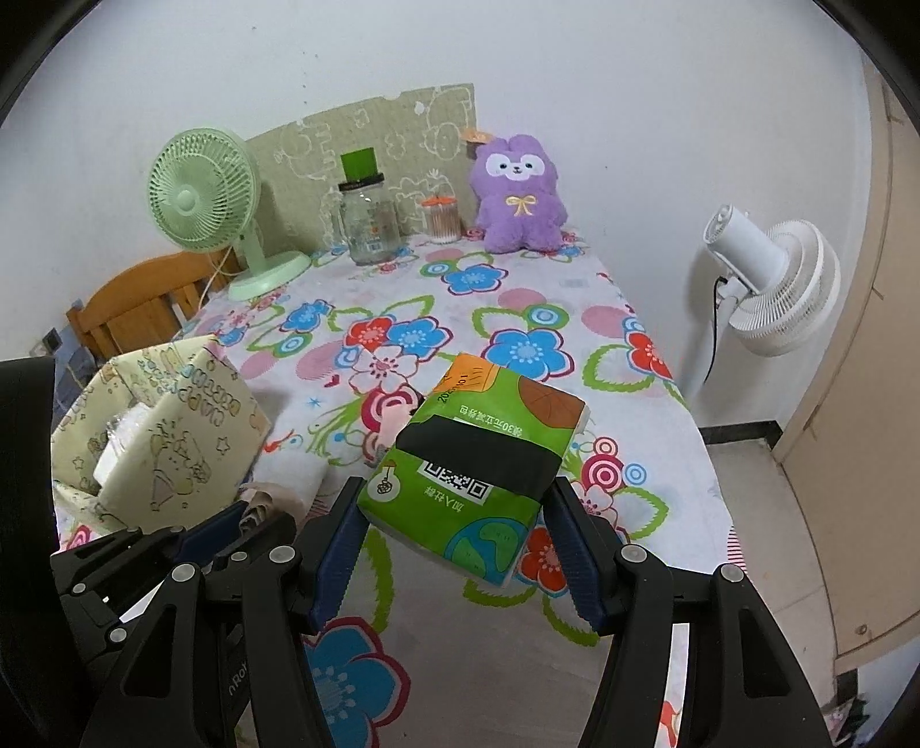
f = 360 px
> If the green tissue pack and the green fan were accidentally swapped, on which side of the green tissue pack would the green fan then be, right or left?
right
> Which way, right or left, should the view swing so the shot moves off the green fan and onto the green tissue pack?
right
